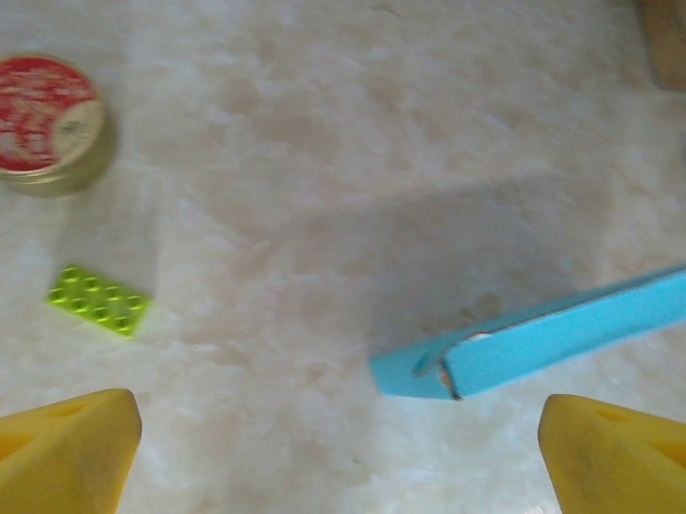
Question: The round tin at <48, 125> would fall on which page of a book spread, right or left, if the image is printed as-is?
Answer: Left.

Question: Should someone behind the camera, looking the same way, grab the green stud brick at <97, 301> with their left or right hand to avoid reaching across their body?
Answer: Left.

